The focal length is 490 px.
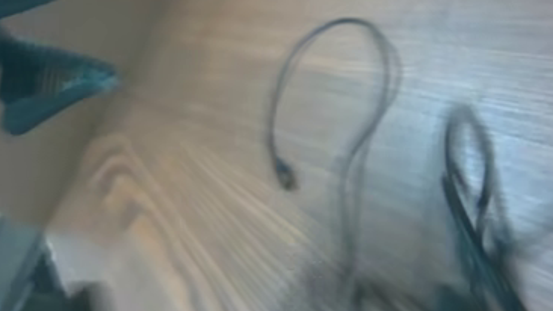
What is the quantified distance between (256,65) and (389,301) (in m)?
0.318

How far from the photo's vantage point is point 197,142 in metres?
0.585

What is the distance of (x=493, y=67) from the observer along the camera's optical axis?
0.319 metres

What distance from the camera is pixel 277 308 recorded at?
15.15 inches

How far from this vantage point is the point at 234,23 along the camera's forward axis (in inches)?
24.81

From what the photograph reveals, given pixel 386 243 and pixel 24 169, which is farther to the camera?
pixel 24 169

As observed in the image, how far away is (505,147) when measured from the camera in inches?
11.53

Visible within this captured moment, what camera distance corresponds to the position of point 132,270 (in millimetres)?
585

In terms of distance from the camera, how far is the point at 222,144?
0.538 m

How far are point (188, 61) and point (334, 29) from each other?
0.976 ft

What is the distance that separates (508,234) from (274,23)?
36.7cm

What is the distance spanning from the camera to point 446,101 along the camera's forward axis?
33.7cm

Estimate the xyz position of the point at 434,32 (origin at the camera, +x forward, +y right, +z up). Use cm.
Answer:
(36.7, 12.0, 9.3)

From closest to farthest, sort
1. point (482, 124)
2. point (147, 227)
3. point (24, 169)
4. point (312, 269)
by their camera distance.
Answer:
point (482, 124) < point (312, 269) < point (147, 227) < point (24, 169)

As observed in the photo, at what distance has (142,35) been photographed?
0.888 m

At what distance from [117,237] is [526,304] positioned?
524mm

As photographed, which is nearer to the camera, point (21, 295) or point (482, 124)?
point (482, 124)

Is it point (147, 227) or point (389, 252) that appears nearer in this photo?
point (389, 252)

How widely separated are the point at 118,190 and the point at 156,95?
15.2 cm

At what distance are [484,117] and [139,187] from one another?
47.6 cm

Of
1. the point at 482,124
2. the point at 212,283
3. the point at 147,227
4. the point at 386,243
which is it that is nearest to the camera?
the point at 482,124

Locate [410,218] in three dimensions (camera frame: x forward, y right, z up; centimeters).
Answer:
(32.4, 8.8, -4.1)

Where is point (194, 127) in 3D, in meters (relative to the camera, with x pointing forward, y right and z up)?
(0.606, -0.102, 0.035)
